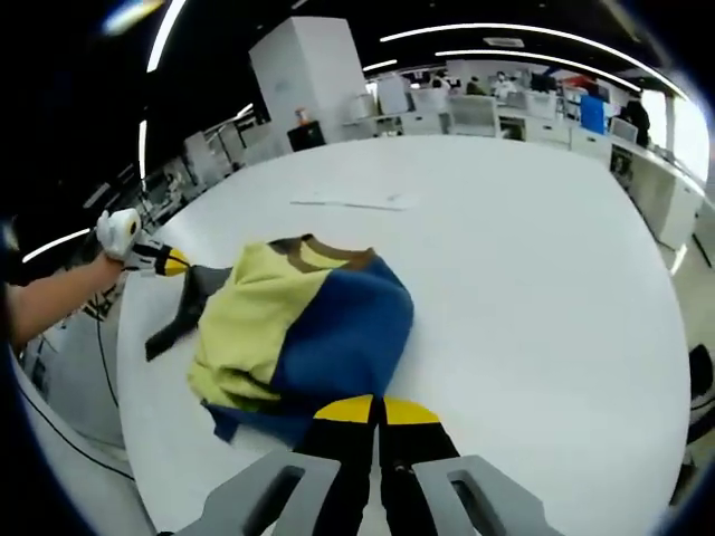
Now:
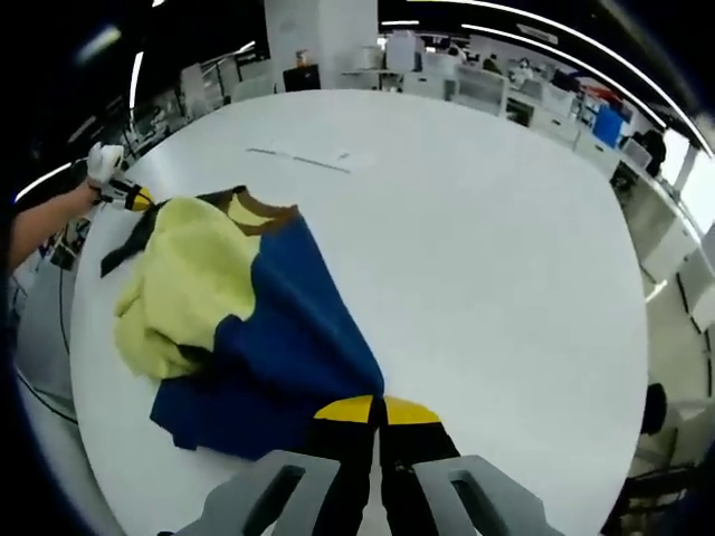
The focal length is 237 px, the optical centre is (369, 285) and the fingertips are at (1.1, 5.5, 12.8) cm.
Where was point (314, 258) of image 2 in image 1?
[397, 291]
